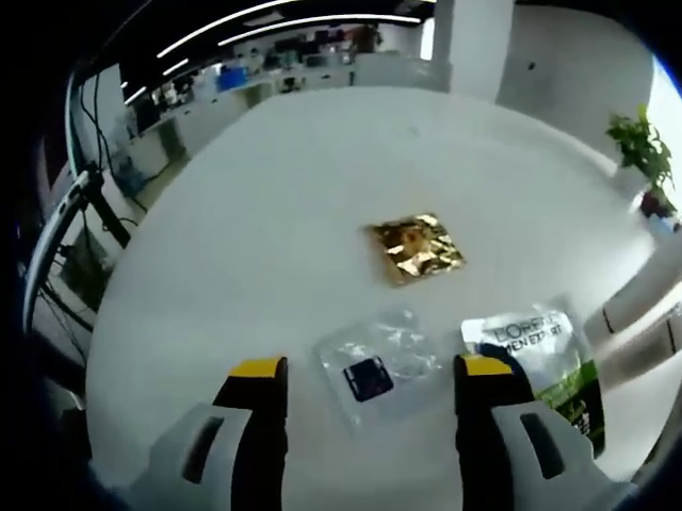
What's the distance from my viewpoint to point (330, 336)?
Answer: 13.2 cm.
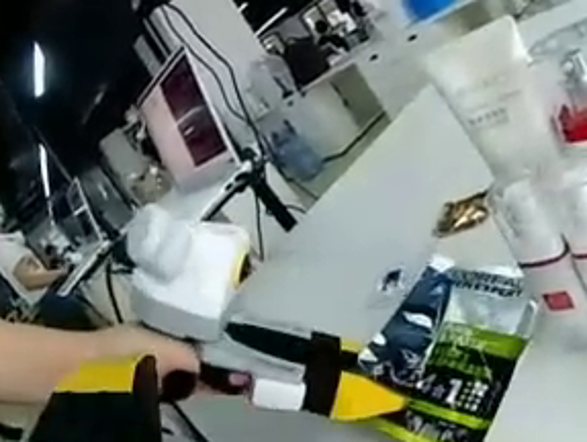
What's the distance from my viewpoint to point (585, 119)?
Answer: 16.5 cm.
